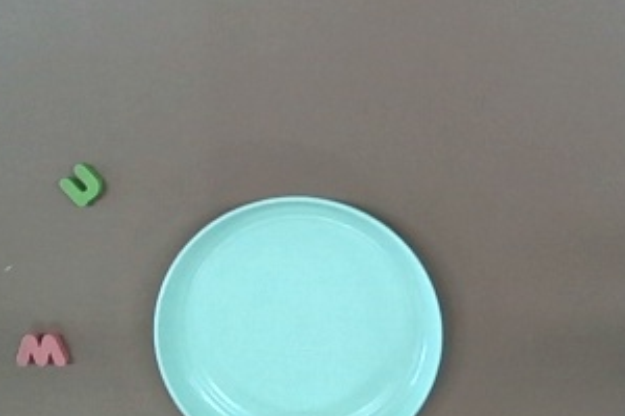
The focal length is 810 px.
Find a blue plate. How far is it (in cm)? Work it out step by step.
Location: (296, 308)
Edge pixels: (155, 333), (440, 333)
Apparent size = 440 - 155 = 285 px
Physical size ≈ 19.7 cm
Distance from the camera = focal length * physical size / apparent size = 810 * 19.7 / 285 = 56.0 cm
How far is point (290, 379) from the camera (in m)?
0.580
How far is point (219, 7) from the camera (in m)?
0.542
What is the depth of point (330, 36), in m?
0.544
